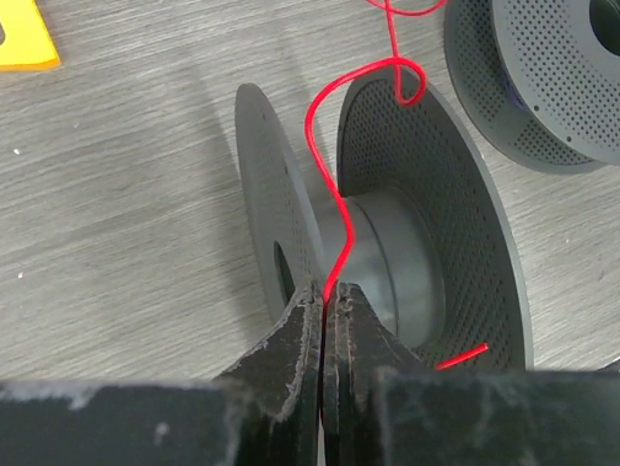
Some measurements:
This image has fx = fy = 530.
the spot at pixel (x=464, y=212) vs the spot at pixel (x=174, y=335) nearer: spot at pixel (x=464, y=212)
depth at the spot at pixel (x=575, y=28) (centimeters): 32
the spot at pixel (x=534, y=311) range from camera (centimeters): 39
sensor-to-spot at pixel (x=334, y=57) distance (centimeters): 36
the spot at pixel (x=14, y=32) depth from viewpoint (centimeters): 31
